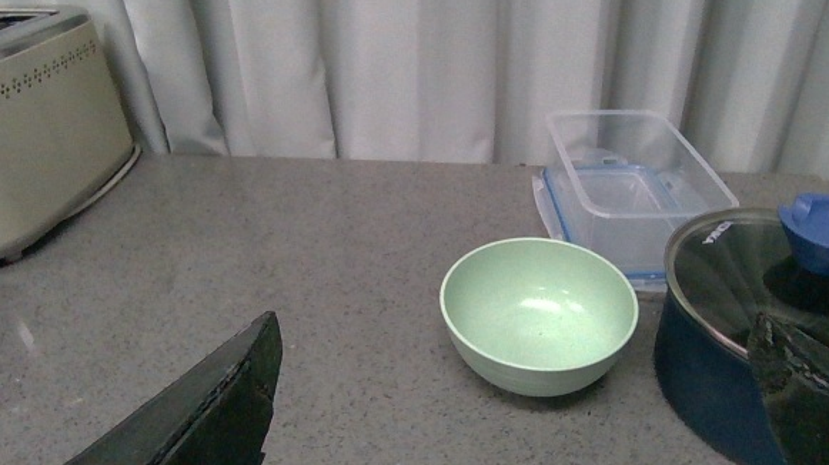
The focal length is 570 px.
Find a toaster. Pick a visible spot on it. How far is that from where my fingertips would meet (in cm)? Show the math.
Where the fingertips would meet: pixel (501, 325), depth ≈ 10.0 cm
Toaster: pixel (67, 147), depth ≈ 58.1 cm
Forward = object depth - fingertip depth = 58.1 - 10.0 = 48.1 cm
Right of the fingertips ≈ -41.0 cm
Down from the fingertips ≈ -7.5 cm
Distance = √(forward² + right² + down²) = √(48.1² + (-41.0)² + (-7.5)²) = 63.6 cm
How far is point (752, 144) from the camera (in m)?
0.68
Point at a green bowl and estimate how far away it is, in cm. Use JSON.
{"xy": [540, 311], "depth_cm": 45.1}
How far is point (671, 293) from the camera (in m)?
0.36
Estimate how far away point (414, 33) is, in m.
0.61
